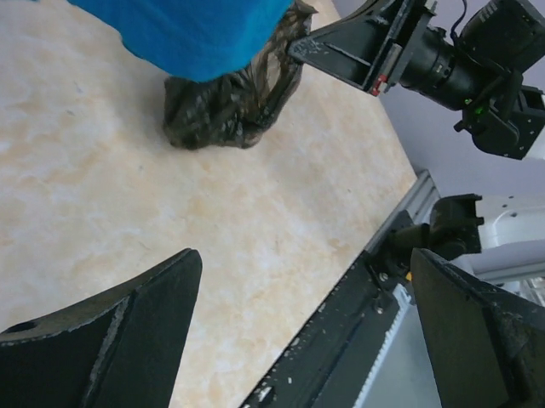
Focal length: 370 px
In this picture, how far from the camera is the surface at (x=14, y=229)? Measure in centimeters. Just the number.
26.0

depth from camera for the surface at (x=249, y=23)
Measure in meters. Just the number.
0.141

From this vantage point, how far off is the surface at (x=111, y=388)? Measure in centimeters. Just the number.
8.3

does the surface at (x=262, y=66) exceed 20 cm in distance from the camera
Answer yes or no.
yes

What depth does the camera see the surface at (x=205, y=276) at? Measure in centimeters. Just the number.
35.0

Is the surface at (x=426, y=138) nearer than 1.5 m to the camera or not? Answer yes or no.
yes

